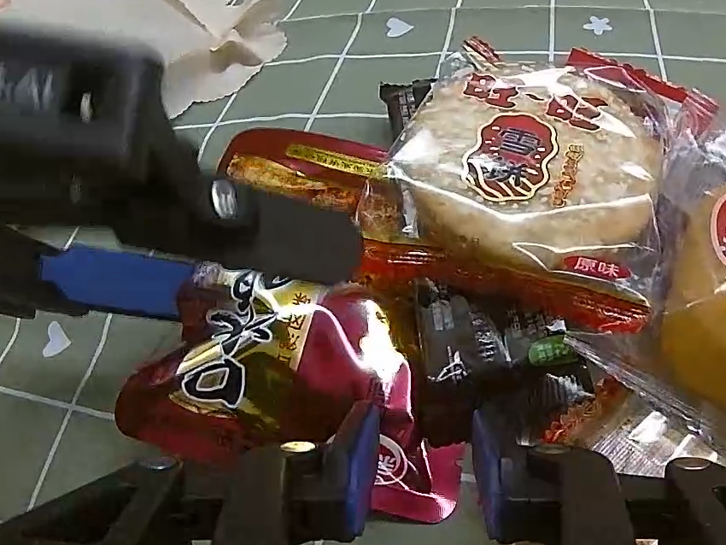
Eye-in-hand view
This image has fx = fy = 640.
Which direction, right or left, should a viewer glance to move from the round rice cracker pack over to the red foil pouch in this picture?
(a) left
(b) right
(a)

In pixel coordinates where y counts downward from the top row, which of the round rice cracker pack or the dark bar has the larger y value?
(a) the dark bar
(b) the round rice cracker pack
(a)

Suppose the dark bar and the red foil pouch switched positions. On which side of the dark bar would the red foil pouch then be, left or right?
(a) left
(b) right
(b)

If you convert top-origin pixel y to y-up coordinates using y' = height - y, which has the smaller y', the round rice cracker pack or the red foil pouch?
(a) the round rice cracker pack
(b) the red foil pouch
(b)

If only the right half of the picture were kept, would the round rice cracker pack be cropped out?
(a) no
(b) yes
(a)

